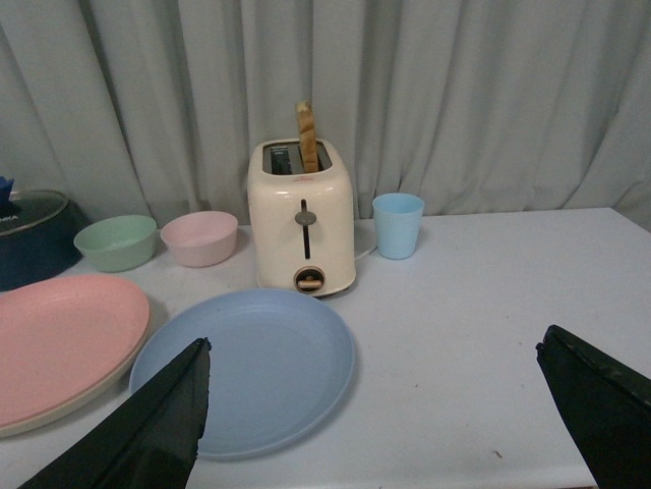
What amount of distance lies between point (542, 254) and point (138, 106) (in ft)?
2.143

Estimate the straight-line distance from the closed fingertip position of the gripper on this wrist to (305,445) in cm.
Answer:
30.0

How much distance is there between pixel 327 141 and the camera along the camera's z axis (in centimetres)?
63.3

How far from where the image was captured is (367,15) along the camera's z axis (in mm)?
555

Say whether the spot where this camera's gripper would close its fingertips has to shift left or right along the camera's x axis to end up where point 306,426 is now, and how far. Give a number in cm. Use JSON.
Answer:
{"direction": "left", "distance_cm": 2.5}

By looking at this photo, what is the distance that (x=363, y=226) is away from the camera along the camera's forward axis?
2.346 ft

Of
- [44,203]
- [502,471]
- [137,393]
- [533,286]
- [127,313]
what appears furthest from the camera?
[44,203]

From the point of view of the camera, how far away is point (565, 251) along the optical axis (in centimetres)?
63.4

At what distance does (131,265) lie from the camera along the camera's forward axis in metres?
0.613

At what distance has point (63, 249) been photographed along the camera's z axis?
0.608m

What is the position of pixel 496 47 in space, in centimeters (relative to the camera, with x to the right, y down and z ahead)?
(25.2, -29.8, 59.3)

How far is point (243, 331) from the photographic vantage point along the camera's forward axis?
1.587ft

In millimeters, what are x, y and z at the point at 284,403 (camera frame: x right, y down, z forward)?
(-40, 150, 392)

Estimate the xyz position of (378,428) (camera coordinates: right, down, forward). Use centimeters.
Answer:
(4.9, 16.5, 37.2)

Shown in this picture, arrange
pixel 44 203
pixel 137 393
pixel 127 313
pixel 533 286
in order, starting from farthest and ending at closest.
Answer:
pixel 44 203, pixel 533 286, pixel 127 313, pixel 137 393

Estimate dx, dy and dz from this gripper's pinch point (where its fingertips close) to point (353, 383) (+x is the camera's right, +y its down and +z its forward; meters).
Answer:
(0.020, 0.116, 0.317)

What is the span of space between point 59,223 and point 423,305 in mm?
538

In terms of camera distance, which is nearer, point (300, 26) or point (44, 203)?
point (300, 26)

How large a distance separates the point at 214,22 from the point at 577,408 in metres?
0.594

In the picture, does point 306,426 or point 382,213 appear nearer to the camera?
point 306,426

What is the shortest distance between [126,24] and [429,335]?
0.562 metres

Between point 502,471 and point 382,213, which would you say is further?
point 382,213

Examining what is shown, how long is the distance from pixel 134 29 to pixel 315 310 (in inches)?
17.53

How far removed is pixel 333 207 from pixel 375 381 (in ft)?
0.657

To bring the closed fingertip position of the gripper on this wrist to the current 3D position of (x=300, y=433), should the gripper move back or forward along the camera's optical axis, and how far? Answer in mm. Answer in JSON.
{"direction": "forward", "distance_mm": 251}

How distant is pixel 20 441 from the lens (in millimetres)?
368

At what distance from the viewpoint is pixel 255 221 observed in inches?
19.56
